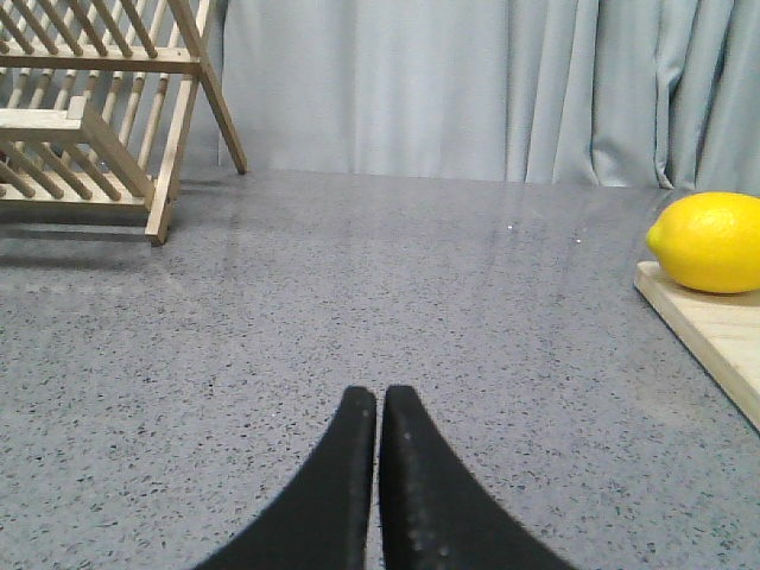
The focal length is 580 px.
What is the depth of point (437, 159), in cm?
75.7
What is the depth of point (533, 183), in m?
0.742
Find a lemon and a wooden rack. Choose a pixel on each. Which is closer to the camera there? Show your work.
Lemon: pixel (703, 238), depth ~ 35.2 cm
Wooden rack: pixel (80, 59), depth ~ 54.7 cm
Depths: 35.2 < 54.7
Closer: lemon
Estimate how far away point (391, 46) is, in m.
0.727
